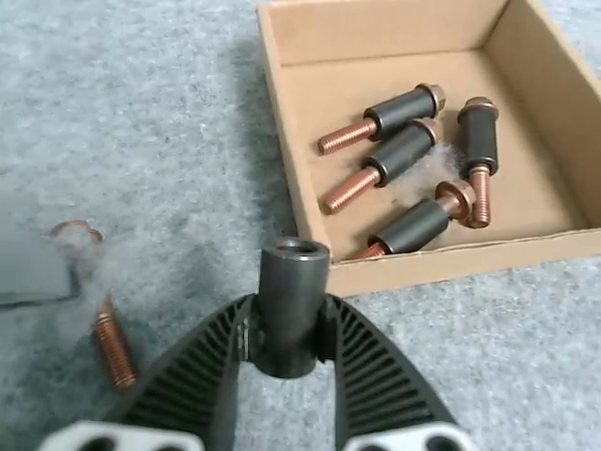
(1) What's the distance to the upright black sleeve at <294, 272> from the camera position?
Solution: Around 4.4 inches.
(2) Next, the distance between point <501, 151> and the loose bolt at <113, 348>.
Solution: Roughly 8.2 inches in a straight line.
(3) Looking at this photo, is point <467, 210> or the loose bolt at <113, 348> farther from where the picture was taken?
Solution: The more distant is point <467, 210>.
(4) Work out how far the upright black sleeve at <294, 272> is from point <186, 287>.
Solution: The distance is about 3.3 inches.
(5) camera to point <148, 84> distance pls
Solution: Around 9.4 inches.
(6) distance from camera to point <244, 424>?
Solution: Close to 6.1 inches.
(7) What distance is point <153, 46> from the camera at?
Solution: It's 10.0 inches away.
